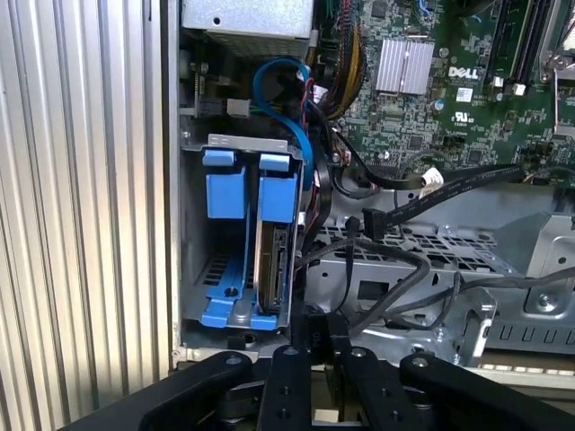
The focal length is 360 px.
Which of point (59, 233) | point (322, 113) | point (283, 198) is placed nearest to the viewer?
point (283, 198)

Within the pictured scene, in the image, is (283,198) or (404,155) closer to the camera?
(283,198)

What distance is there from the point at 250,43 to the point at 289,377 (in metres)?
0.172

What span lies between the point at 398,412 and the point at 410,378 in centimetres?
2.4

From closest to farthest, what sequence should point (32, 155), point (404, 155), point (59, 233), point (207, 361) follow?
point (207, 361), point (404, 155), point (32, 155), point (59, 233)

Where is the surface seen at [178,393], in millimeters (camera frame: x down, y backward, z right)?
(44, -89, -28)

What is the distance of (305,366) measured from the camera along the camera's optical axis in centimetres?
10.3

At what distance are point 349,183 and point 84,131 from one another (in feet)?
0.870

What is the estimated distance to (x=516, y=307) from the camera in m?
0.286

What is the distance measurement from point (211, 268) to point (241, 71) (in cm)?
15.7

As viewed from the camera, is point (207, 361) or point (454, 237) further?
point (454, 237)

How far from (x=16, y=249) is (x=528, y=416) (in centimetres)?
46.5

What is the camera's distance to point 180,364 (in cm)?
22.4

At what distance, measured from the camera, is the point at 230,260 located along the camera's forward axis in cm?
31.6

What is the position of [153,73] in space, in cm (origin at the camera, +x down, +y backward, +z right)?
(-13.7, -33.1, -12.7)

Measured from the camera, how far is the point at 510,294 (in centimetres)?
28.2

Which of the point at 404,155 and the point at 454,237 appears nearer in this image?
the point at 404,155

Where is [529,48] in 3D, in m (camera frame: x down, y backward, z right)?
(-0.142, -0.292, 0.201)

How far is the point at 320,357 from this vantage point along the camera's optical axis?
13.8 centimetres

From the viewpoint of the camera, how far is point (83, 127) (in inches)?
13.58

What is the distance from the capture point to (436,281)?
28.0 cm

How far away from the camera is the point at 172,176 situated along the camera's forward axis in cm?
19.0

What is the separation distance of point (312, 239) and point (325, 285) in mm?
39
